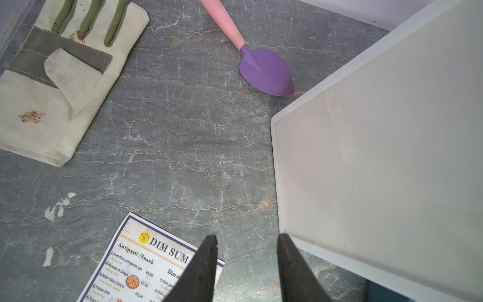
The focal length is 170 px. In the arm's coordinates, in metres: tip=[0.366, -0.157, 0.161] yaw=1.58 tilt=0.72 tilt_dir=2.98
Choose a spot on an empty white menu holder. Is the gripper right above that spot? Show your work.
Empty white menu holder: pixel (378, 170)
Where the gripper would land: (227, 214)
Gap right in the image ≈ 0.105 m
Gap up in the image ≈ 0.042 m
Image right, in the arm's axes = (cos(yaw), sin(yaw)) = (cos(1.58), sin(1.58)) = (-0.009, 1.000)
Image up, in the arm's axes = (-sin(yaw), cos(yaw)) = (-1.000, -0.009)
Move = gap right · image right + gap up · image up = 0.105 · (-0.009, 1.000) + 0.042 · (-1.000, -0.009) = (-0.043, 0.105) m
New position = tip + move = (0.366, -0.157) + (-0.043, 0.105) = (0.323, -0.052) m
Length of the move = √((-0.043)² + 0.105²) = 0.113 m
Lined up (within 0.02 m)? 0.113 ≥ 0.02, so no
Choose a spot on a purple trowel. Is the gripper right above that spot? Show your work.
Purple trowel: pixel (264, 67)
Where the gripper would land: (227, 214)
Gap right in the image ≈ 0.055 m
Gap up in the image ≈ 0.216 m
Image right, in the arm's axes = (cos(yaw), sin(yaw)) = (cos(1.58), sin(1.58)) = (-0.009, 1.000)
Image up, in the arm's axes = (-sin(yaw), cos(yaw)) = (-1.000, -0.009)
Move = gap right · image right + gap up · image up = 0.055 · (-0.009, 1.000) + 0.216 · (-1.000, -0.009) = (-0.216, 0.053) m
New position = tip + move = (0.366, -0.157) + (-0.216, 0.053) = (0.150, -0.104) m
Length of the move = √((-0.216)² + 0.053²) = 0.222 m
Lined up (within 0.02 m)? 0.222 ≥ 0.02, so no
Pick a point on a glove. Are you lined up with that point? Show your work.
Glove: pixel (52, 91)
Where the gripper would land: (227, 214)
Gap right in the image ≈ -0.248 m
Gap up in the image ≈ 0.155 m
Image right, in the arm's axes = (cos(yaw), sin(yaw)) = (cos(1.58), sin(1.58)) = (-0.009, 1.000)
Image up, in the arm's axes = (-sin(yaw), cos(yaw)) = (-1.000, -0.009)
Move = gap right · image right + gap up · image up = -0.248 · (-0.009, 1.000) + 0.155 · (-1.000, -0.009) = (-0.153, -0.249) m
New position = tip + move = (0.366, -0.157) + (-0.153, -0.249) = (0.213, -0.406) m
Length of the move = √((-0.153)² + (-0.249)²) = 0.292 m
Lined up (within 0.02 m)? 0.292 ≥ 0.02, so no
